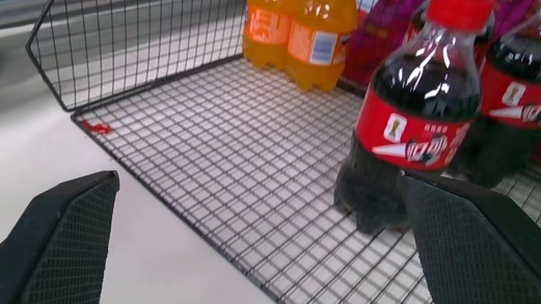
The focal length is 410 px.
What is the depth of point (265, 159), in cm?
33.2
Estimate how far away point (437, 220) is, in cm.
8.4
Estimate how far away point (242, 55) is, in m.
0.481
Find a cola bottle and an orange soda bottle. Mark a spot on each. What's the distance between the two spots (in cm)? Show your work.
Cola bottle: pixel (418, 111), depth: about 21.9 cm
Orange soda bottle: pixel (324, 24), depth: about 37.9 cm
Difference in the image plane: about 10.2 cm
Depth difference = 37.9 - 21.9 = 16.0 cm
Distance = sqrt(difference in the image plane^2 + depth difference^2) = sqrt(10.2^2 + 16.0^2) = 19.0 cm
